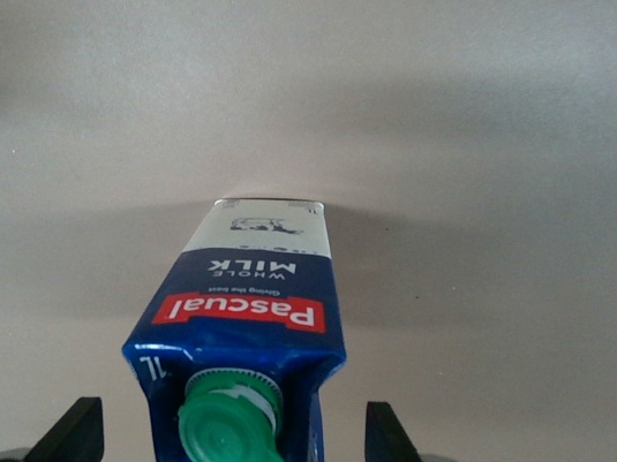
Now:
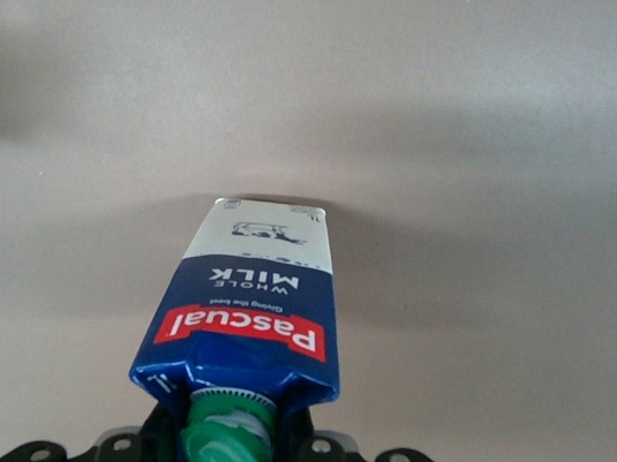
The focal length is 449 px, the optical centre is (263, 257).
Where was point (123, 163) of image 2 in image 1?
[105, 139]
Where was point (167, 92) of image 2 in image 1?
[152, 58]
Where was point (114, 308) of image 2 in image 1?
[100, 298]
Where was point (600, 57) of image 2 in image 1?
out of view
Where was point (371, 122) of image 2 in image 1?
[383, 92]
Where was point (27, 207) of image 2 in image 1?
[0, 189]
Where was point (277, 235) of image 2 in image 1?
[274, 227]
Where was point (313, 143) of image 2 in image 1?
[316, 116]
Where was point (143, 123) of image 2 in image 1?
[125, 94]
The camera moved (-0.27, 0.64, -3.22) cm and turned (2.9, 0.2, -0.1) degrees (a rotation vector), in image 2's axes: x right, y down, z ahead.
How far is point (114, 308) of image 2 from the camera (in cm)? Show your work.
Same point in image 1: (100, 298)
Lens distortion: small
Without the rotation = (100, 298) rotated by (-2.9, -0.2, 0.1) degrees = (97, 321)
Parallax in x = 97 - 114 = -17 px
Pixels from centre = 97 - 263 = -166 px
Depth = (focal length * move right - pixels from centre * move ahead) / parallax = (449 * (-0.27) - (-166) * (-3.22)) / (-17) = (-121.23 - 534.52) / (-17) = -655.75 / (-17) = 38.6 cm
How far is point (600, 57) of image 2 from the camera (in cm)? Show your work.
Same point in image 1: out of view, so can't triangulate
Depth by eye: about 29.6 cm
